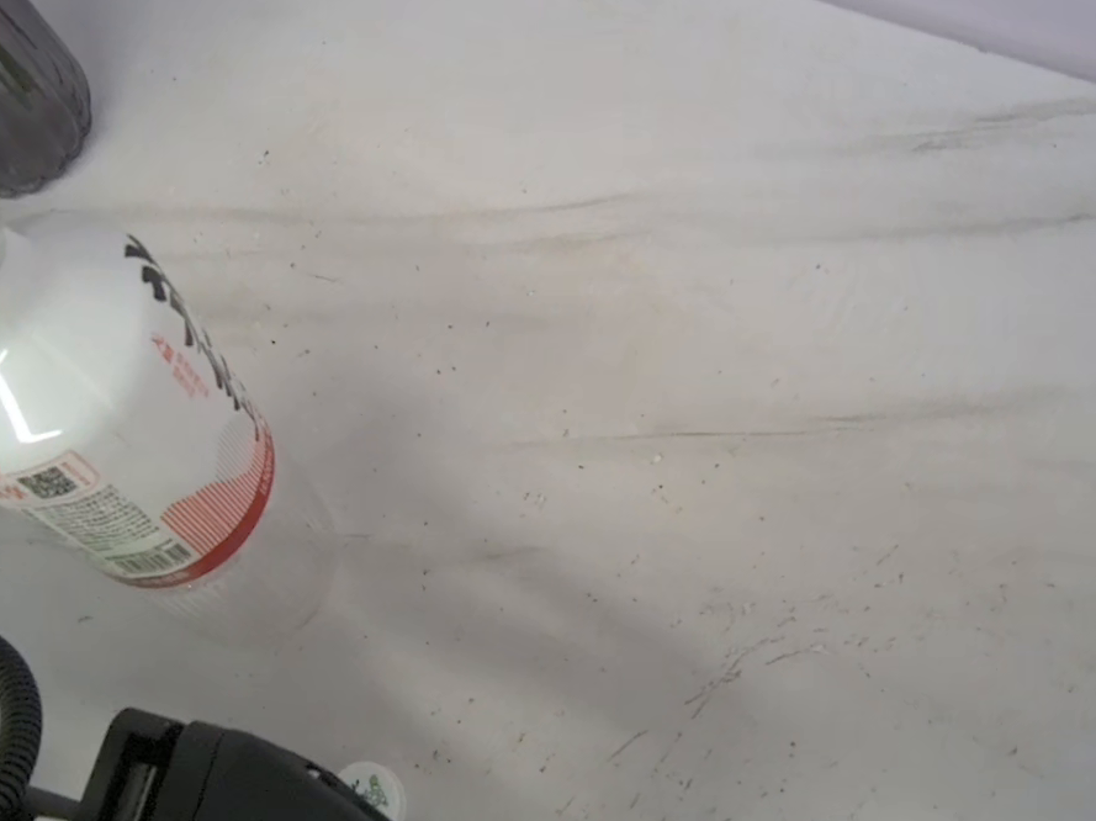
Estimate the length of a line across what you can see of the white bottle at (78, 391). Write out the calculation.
Actual span ≈ 6.8 cm
Opposite edges: (7, 507), (157, 265)
Span in the image = √((157 - 7)² + (507 - 265)²) = 285 px
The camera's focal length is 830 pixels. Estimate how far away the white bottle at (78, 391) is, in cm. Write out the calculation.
Depth = focal length × actual span / span in the image = 830 × 6.8 / 285 = 19.8 cm
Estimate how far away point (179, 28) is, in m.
0.519
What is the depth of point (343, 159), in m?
0.460
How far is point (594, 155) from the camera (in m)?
0.436
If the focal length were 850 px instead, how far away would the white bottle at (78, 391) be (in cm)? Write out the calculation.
Depth = focal length × actual span / span in the image = 850 × 6.8 / 285 = 20.3 cm
